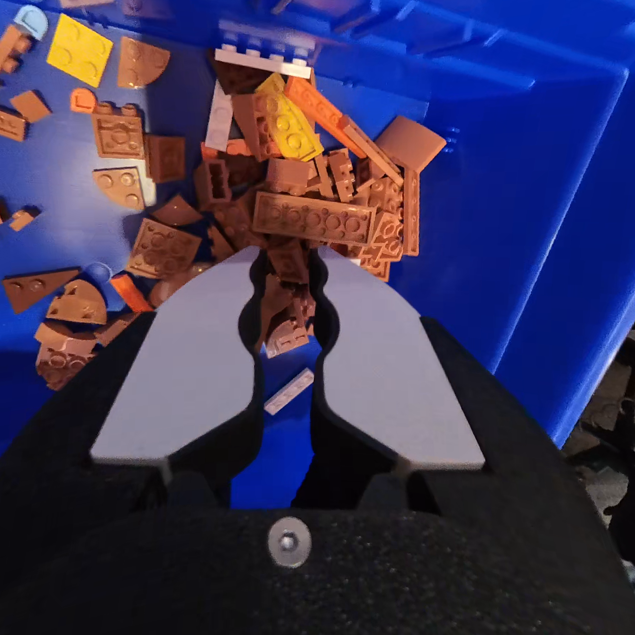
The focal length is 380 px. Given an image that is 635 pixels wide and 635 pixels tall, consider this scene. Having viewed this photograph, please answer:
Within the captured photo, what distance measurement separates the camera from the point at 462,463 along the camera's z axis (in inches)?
2.71

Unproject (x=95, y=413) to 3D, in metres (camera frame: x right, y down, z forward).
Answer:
(-0.041, 0.017, 0.069)

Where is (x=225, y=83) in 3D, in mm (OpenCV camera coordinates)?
(-32, -81, 121)

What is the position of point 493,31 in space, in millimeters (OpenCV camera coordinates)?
(39, -64, 81)

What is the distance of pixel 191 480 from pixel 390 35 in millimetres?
110

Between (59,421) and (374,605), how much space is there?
5.8cm

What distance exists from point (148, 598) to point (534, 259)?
0.12 meters

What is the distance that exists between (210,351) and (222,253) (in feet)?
0.27

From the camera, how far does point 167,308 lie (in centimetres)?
9.3

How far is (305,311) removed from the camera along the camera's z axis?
175 millimetres

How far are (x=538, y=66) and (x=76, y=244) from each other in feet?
0.55

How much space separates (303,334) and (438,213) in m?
0.08

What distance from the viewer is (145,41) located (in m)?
0.12

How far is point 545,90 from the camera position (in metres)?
0.11

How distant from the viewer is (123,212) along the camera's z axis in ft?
0.47

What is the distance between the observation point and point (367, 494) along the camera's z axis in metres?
0.06

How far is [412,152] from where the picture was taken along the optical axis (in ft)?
0.49

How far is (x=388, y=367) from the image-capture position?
0.277 feet
